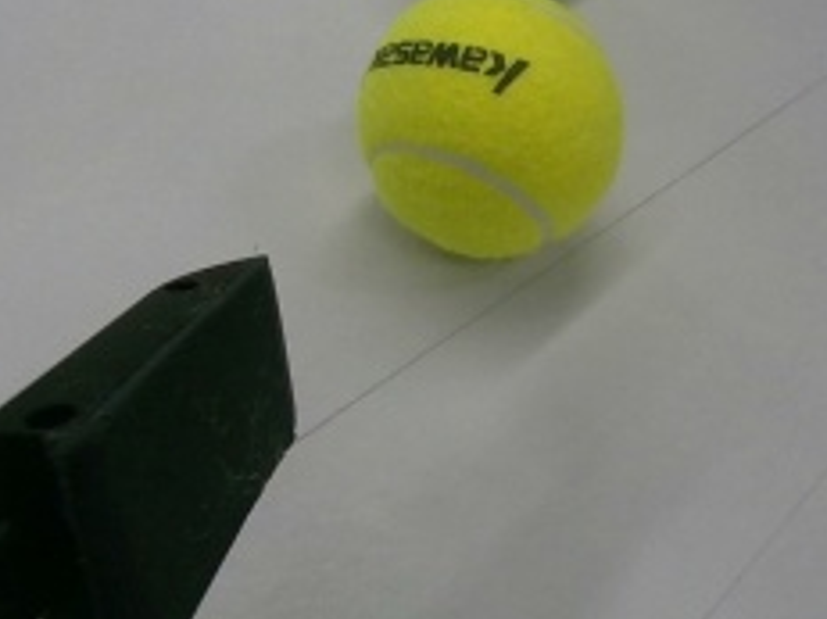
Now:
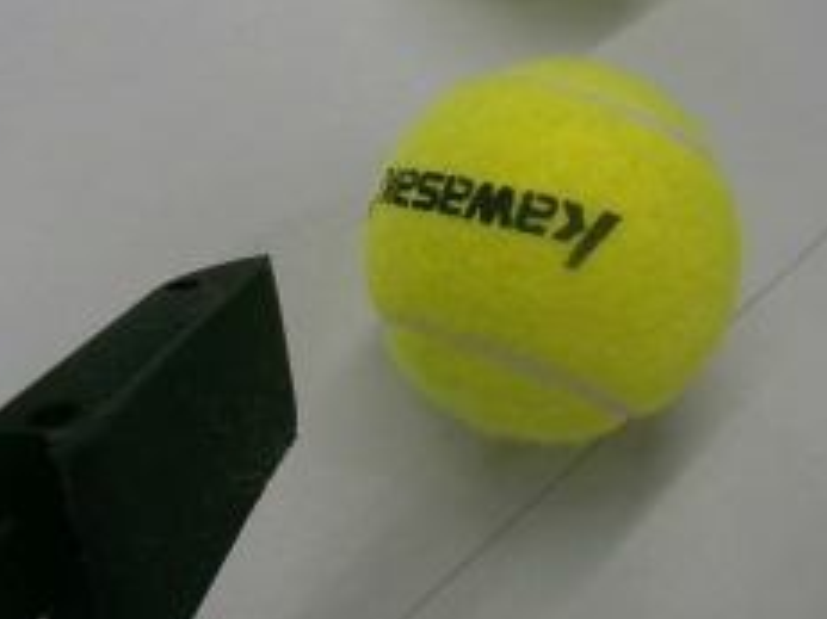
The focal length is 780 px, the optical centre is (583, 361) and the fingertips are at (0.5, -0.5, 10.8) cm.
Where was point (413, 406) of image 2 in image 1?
[391, 250]
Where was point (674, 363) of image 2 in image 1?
[571, 171]
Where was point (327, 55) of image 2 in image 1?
[325, 27]
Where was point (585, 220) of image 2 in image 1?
[505, 63]
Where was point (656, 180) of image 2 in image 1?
[554, 44]
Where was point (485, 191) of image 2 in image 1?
[440, 47]
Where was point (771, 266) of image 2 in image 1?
[668, 174]
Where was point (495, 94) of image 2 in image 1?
out of view
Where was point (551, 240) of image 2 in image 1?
[483, 75]
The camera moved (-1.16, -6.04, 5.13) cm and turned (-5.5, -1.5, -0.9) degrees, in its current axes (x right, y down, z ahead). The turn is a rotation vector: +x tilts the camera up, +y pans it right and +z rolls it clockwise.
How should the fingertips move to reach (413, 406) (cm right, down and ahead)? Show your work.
In image 1: (391, 250)
Lens distortion: small
Corrected for the turn = (391, 250) rotated by (5.5, 1.5, 0.9) degrees = (412, 170)
Parallax in y = 170 - 406 = -236 px
Pixels from centre = 170 - 361 = -191 px
Depth = (focal length * move down - pixels from centre * move ahead) / parallax = (780 * (-6.04) - (-191) * 5.13) / (-236) = (-4711.2 - (-979.83)) / (-236) = -3731.37 / (-236) = 15.8 cm
Right of the camera = (x - centre x) * depth / focal length = (413 - 583) * 15.8 / 780 = -3.4 cm
Down from the camera = (y - centre y) * depth / focal length = (406 - 361) * 15.8 / 780 = 0.9 cm
From the fingertips = (right, down, depth) - fingertips = (-3.4, 0.9, 15.8) - (0.5, -0.5, 10.8) = (-3.9, 1.4, 5.0) cm
If I closed now, would that point be between the fingertips? no
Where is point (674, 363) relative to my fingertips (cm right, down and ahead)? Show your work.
In image 1: (571, 171)
Lens distortion: small
Corrected for the turn = (571, 171) rotated by (5.5, 1.5, 0.9) degrees = (595, 90)
Parallax in y = 90 - 363 = -273 px
Pixels from centre = 90 - 361 = -271 px
Depth = (focal length * move down - pixels from centre * move ahead) / parallax = (780 * (-6.04) - (-271) * 5.13) / (-273) = (-4711.2 - (-1390.23)) / (-273) = -3320.97 / (-273) = 12.2 cm
Right of the camera = (x - centre x) * depth / focal length = (674 - 583) * 12.2 / 780 = 1.4 cm
Down from the camera = (y - centre y) * depth / focal length = (363 - 361) * 12.2 / 780 = 0.0 cm
From the fingertips = (right, down, depth) - fingertips = (1.4, 0.0, 12.2) - (0.5, -0.5, 10.8) = (0.9, 0.5, 1.4) cm
If I closed now, would that point be between the fingertips? maybe
